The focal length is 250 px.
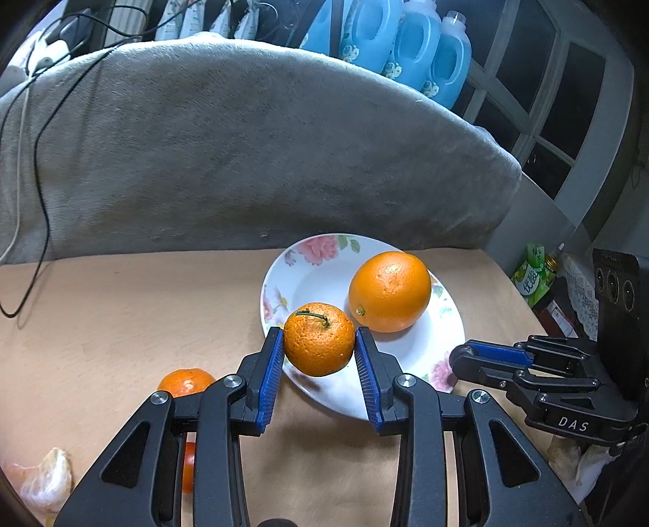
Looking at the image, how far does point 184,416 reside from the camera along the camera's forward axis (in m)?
0.061

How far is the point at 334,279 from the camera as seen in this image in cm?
23.1

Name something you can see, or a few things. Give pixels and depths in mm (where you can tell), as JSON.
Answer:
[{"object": "small tangerine", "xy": [319, 339], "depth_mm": 111}, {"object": "large orange", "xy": [390, 291], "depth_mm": 176}, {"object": "flowered white plate", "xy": [308, 280], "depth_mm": 217}, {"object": "peeled segment", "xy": [47, 480]}, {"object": "grey blanket-covered backrest", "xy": [243, 162], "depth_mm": 177}]

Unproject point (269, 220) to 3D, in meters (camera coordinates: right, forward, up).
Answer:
(-0.047, 0.227, 0.046)

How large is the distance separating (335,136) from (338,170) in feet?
0.109

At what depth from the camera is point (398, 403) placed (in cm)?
7.0

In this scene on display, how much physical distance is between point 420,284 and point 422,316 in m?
0.057

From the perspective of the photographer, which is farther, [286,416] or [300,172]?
[300,172]

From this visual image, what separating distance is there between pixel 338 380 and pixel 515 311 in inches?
12.46

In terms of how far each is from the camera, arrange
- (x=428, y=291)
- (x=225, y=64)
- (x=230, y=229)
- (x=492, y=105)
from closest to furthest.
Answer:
(x=225, y=64)
(x=428, y=291)
(x=230, y=229)
(x=492, y=105)

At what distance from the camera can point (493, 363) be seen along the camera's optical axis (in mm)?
123

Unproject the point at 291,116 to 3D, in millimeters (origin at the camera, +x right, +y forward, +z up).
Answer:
(-21, 160, 113)

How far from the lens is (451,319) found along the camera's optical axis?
20.9 cm

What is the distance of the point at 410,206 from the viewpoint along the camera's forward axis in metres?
0.270

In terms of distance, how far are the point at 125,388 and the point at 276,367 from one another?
0.123 m

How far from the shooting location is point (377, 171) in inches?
8.70

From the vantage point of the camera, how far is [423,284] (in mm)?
185

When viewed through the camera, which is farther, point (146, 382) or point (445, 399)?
point (146, 382)
